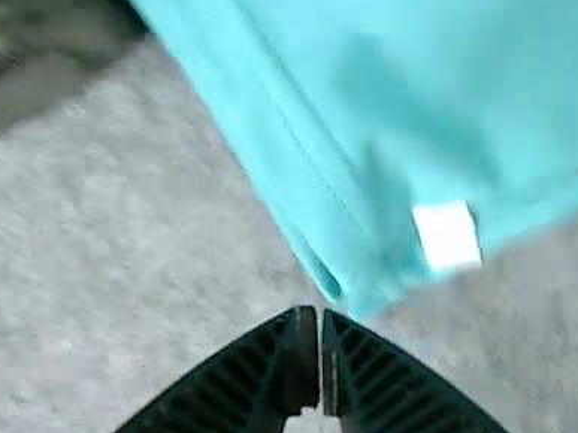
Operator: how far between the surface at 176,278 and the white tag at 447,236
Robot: Around 8.2 centimetres
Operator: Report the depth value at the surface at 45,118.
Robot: Around 19.9 centimetres
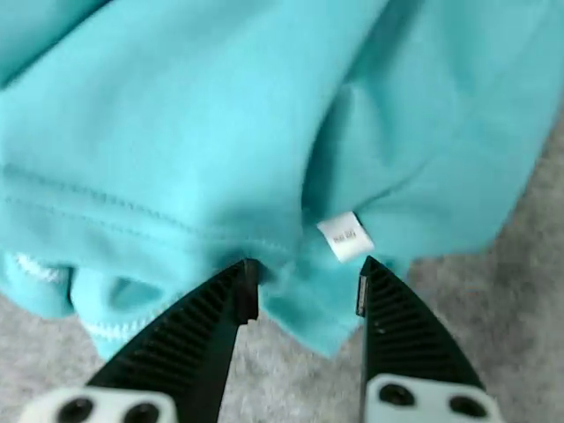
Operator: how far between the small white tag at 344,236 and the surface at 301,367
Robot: Around 5.7 centimetres
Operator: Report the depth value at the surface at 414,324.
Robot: Around 9.6 centimetres
